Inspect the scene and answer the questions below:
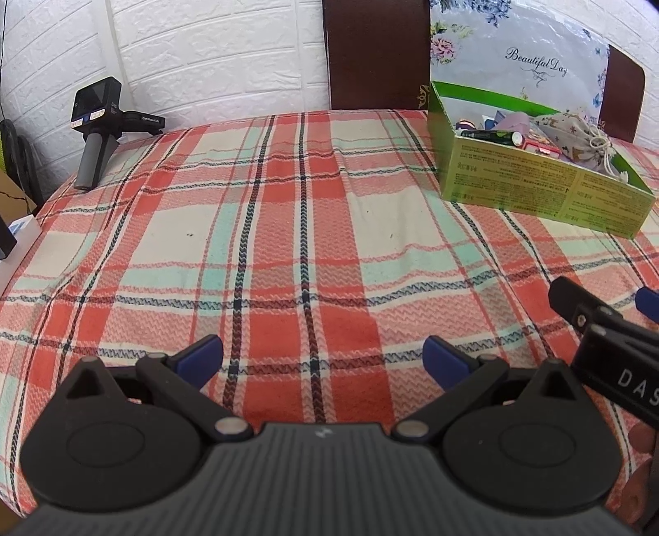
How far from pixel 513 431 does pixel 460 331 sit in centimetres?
13.3

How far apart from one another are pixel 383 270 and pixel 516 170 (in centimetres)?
15.4

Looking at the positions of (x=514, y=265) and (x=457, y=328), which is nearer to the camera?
(x=457, y=328)

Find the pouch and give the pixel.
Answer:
(577,140)

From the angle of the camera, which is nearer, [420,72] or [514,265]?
[514,265]

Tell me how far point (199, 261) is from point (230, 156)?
0.595ft

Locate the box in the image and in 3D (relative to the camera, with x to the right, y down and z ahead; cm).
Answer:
(531, 190), at (19.5, -7.0, 23.1)

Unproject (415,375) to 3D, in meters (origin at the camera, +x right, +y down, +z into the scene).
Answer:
(0.053, 0.062, 0.160)

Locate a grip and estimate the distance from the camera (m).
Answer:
[97, 128], 0.343 m

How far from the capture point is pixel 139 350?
0.574ft

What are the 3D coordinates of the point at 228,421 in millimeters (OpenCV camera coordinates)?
(-21, 35, 61)

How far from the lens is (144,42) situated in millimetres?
356

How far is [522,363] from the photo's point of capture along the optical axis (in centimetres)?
15.6

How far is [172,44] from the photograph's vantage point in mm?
371

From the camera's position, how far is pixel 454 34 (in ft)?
1.183

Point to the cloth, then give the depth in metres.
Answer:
[288, 248], 0.238 metres

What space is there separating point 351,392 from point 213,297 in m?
0.115

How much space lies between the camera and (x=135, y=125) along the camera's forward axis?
1.298ft

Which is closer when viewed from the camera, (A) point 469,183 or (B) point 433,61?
(A) point 469,183

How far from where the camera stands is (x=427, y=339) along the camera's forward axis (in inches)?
5.07

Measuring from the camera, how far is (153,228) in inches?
10.43
